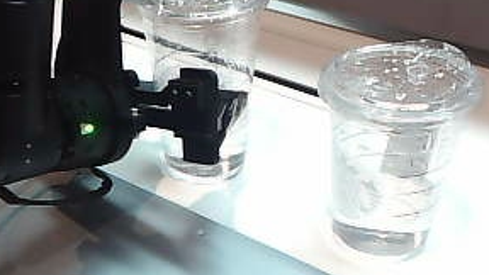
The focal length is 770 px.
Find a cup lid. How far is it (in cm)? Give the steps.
Location: (420, 80)
Opposite edges: (320, 92), (478, 75)
Span in pixels = sqrt((478 - 320)^2 + (92 - 75)^2) = 159 px
Real span: about 9.4 cm
Distance from the camera = focal length * real span / span in pixels = 770 * 9.4 / 159 = 45.5 cm
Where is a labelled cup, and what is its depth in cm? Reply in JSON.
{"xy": [206, 26], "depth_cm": 51.7}
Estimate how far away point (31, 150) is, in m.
0.44
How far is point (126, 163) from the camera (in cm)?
63.1
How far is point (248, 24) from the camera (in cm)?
53.3
